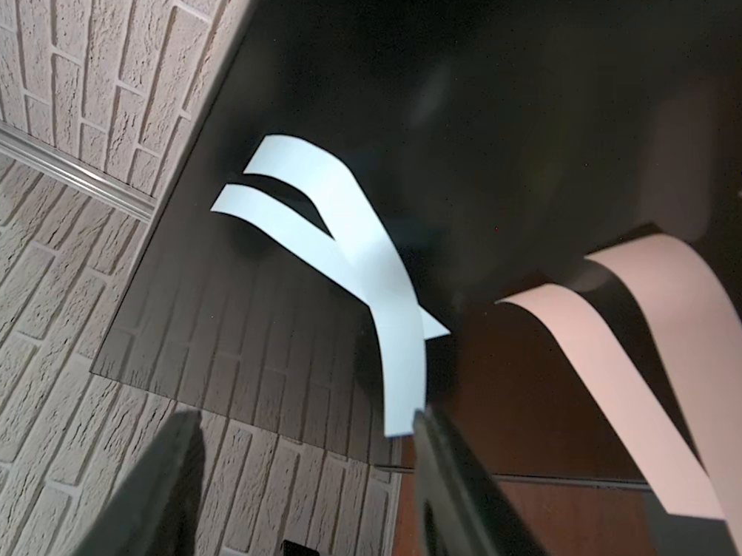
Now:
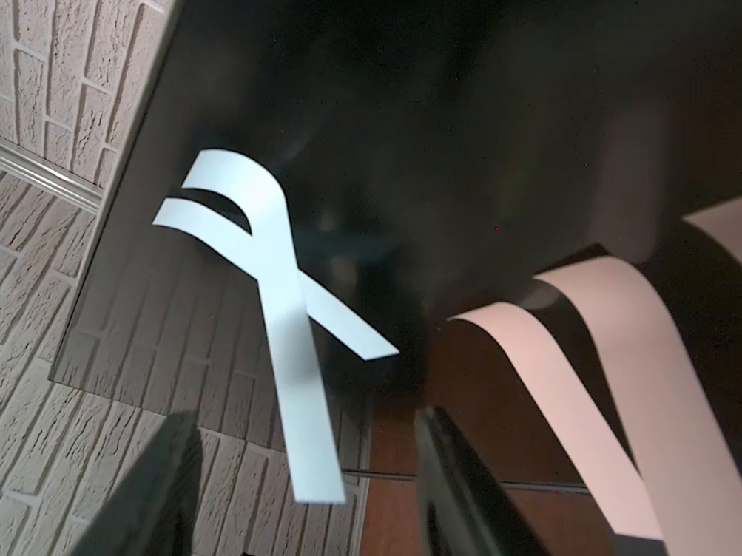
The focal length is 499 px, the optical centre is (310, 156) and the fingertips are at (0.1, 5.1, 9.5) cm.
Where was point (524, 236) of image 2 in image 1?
[569, 219]
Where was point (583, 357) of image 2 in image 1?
[634, 337]
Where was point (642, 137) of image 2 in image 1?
[690, 117]
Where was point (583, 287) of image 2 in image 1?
[635, 266]
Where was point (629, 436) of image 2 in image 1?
[686, 416]
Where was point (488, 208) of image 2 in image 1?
[524, 197]
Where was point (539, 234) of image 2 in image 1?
[587, 215]
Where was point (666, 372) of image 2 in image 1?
[722, 349]
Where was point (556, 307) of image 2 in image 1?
[606, 288]
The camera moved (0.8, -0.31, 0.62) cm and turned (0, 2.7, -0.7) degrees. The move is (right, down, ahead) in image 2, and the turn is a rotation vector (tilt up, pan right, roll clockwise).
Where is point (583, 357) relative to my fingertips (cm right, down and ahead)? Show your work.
Match in image 1: (634, 337)
Lens distortion: small
Without the rotation = (634, 337) rotated by (0, -2.7, 0.7) degrees = (599, 336)
Parallax in y = 336 - 357 = -21 px
Pixels from centre = 336 - 156 = 180 px
Depth = (focal length * move down - pixels from centre * move ahead) / parallax = (499 * (-0.31) - 180 * 0.62) / (-21) = (-154.69 - 111.6) / (-21) = -266.29 / (-21) = 12.7 cm
Right of the camera ≈ 7.0 cm
Down from the camera ≈ 4.8 cm
From the fingertips = (right, down, depth) - fingertips = (7.0, 4.8, 12.7) - (0.1, 5.1, 9.5) = (6.9, -0.3, 3.2) cm
Would closing now pinch that exact spot? no
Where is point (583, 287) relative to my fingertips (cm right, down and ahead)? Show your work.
Match in image 1: (635, 266)
Lens distortion: small
Without the rotation = (635, 266) rotated by (0, -2.7, 0.7) degrees = (601, 267)
Parallax in y = 267 - 287 = -20 px
Pixels from centre = 267 - 156 = 111 px
Depth = (focal length * move down - pixels from centre * move ahead) / parallax = (499 * (-0.31) - 111 * 0.62) / (-20) = (-154.69 - 68.82) / (-20) = -223.51 / (-20) = 11.2 cm
Right of the camera ≈ 6.2 cm
Down from the camera ≈ 2.7 cm
From the fingertips = (right, down, depth) - fingertips = (6.2, 2.7, 11.2) - (0.1, 5.1, 9.5) = (6.1, -2.4, 1.7) cm
Would closing now pinch that exact spot? no
